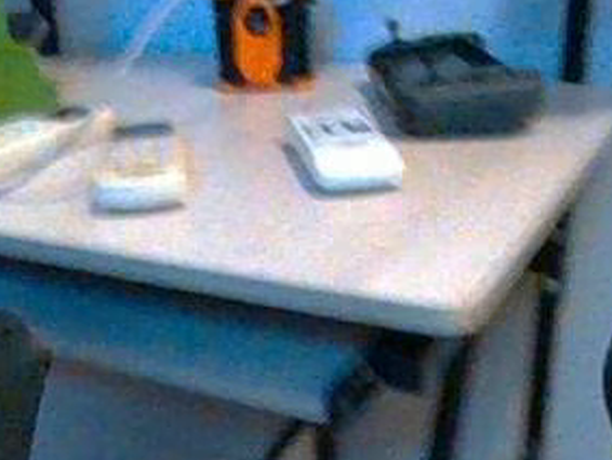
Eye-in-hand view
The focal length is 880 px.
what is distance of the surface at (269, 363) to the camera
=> 17.8 inches
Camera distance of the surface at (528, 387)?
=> 30.8 inches
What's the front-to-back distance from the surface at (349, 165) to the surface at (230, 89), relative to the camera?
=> 10.1 inches
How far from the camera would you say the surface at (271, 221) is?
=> 17.6 inches
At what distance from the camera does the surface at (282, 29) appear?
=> 27.7 inches
